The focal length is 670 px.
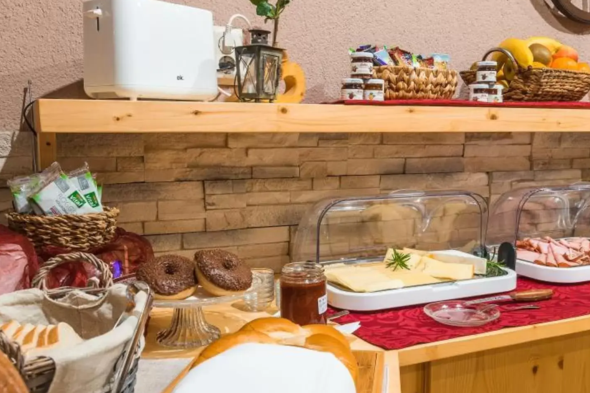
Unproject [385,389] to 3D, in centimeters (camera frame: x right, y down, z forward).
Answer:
(14, 31, 104)

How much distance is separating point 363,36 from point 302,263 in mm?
850

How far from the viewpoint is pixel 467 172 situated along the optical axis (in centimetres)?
211

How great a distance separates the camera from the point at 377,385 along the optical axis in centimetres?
100

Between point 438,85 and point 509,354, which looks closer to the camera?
point 509,354

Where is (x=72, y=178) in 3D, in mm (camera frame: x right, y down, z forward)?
(-433, -35, 1351)

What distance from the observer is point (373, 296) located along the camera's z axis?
1513 mm

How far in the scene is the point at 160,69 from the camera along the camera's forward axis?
1.35 metres

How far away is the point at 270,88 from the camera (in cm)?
150

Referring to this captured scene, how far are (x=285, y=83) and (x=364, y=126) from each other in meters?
0.28

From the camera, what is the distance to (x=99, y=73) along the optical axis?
4.45 ft

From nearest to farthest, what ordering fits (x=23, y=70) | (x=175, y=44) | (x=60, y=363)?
1. (x=60, y=363)
2. (x=175, y=44)
3. (x=23, y=70)

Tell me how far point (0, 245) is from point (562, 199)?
1.73 meters

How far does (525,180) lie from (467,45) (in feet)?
1.62

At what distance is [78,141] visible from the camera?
1630mm

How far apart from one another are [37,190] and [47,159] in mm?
262

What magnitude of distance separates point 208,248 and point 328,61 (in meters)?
0.63

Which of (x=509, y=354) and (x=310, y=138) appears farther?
(x=310, y=138)

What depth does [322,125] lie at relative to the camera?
1.50 metres

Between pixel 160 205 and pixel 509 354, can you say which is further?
pixel 160 205

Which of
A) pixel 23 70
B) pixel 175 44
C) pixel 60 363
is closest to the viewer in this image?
pixel 60 363

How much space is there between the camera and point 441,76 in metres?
1.73

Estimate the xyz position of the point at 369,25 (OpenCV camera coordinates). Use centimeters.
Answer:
(22, -50, 195)
